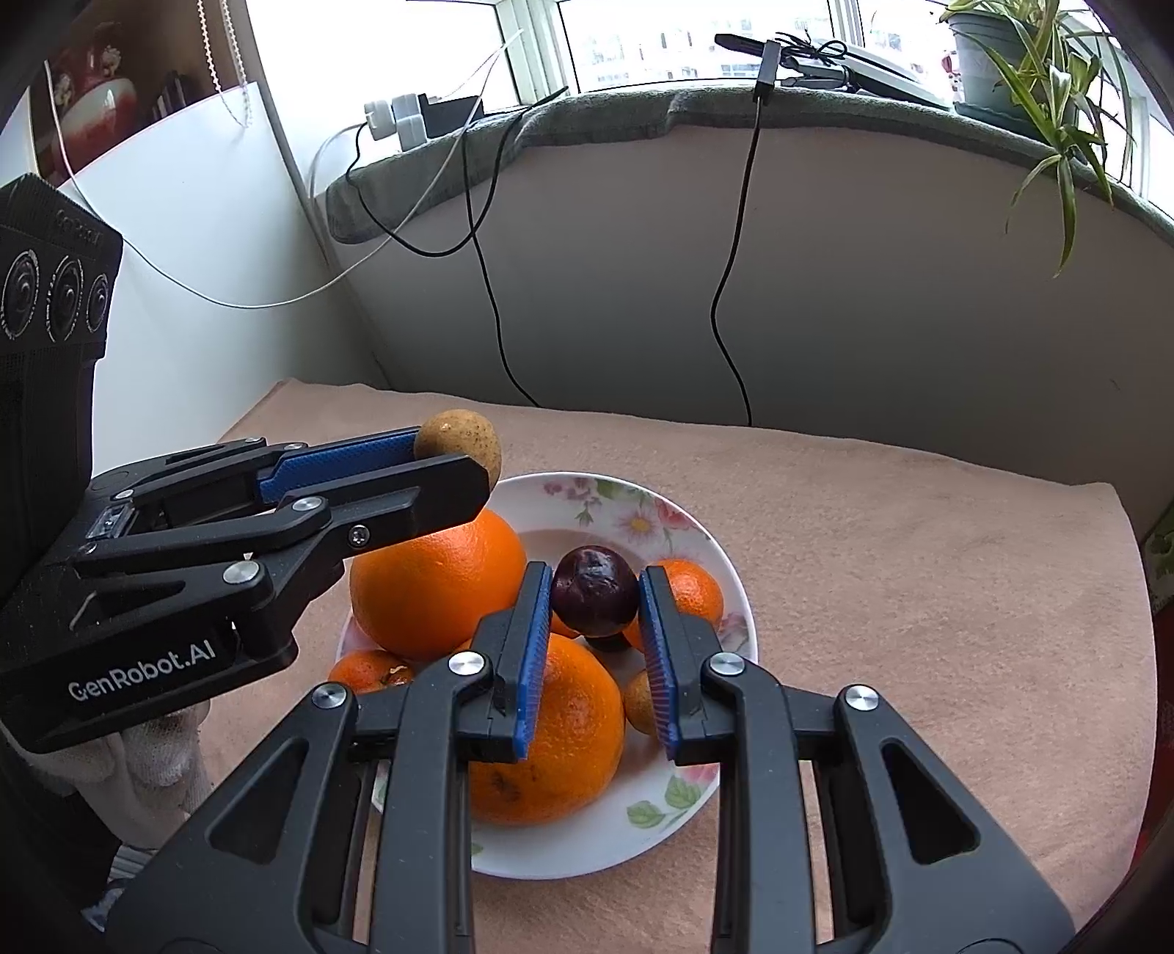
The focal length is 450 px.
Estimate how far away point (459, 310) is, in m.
0.46
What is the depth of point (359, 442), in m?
0.12
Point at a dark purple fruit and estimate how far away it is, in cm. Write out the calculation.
Location: (593, 594)
Edge pixels: (594, 545), (594, 636)
Span in pixels = 636 - 545 = 91 px
Physical span ≈ 2.4 cm
Depth = focal length * physical span / span in pixels = 450 * 2.4 / 91 = 11.9 cm
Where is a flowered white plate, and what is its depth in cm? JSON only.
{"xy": [556, 514], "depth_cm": 21.7}
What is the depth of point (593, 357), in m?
0.43
